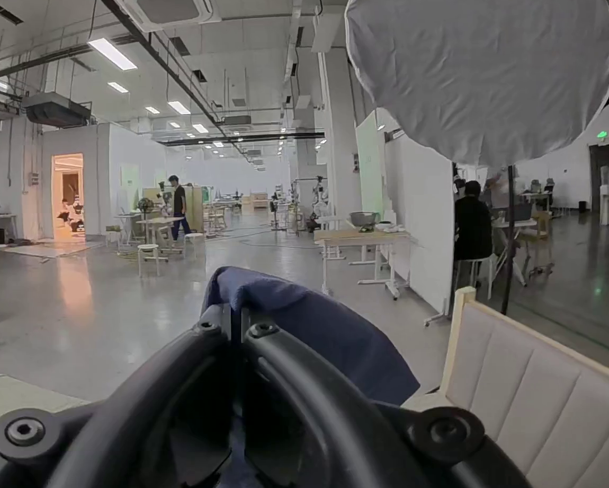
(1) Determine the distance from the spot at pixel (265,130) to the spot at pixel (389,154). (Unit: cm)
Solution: approximately 448 cm
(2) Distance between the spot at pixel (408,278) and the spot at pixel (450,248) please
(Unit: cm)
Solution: approximately 106 cm
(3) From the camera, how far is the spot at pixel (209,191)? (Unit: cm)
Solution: approximately 706 cm
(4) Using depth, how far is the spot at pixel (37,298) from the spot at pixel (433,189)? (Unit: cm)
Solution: approximately 451 cm
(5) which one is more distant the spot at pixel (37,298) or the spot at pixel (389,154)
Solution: the spot at pixel (389,154)
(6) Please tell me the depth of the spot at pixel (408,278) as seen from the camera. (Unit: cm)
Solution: approximately 342 cm
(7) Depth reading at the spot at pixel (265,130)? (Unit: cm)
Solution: approximately 736 cm
